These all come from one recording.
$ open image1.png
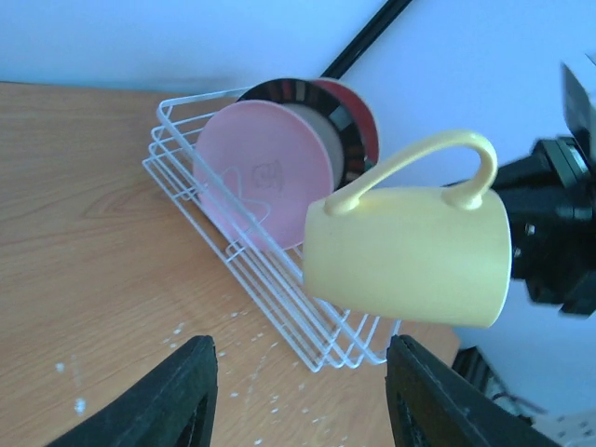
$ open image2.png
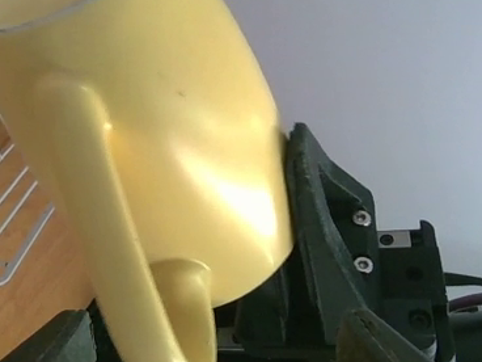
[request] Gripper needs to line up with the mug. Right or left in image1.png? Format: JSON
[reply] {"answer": "right"}
